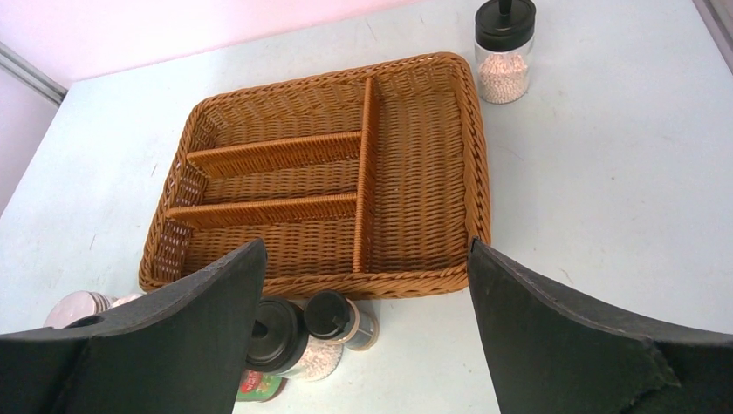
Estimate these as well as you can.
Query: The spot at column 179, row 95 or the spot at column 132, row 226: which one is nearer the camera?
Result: the spot at column 132, row 226
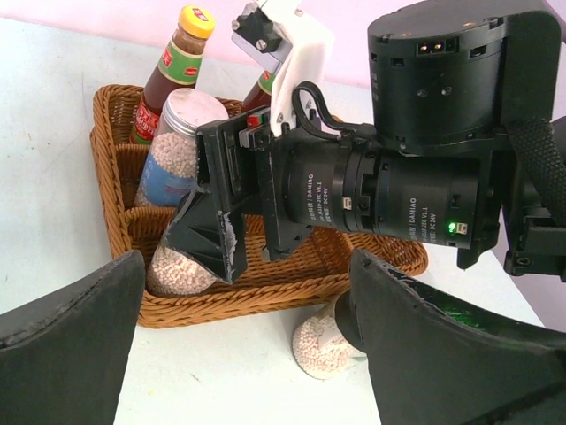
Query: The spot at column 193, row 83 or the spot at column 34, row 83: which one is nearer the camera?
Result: the spot at column 193, row 83
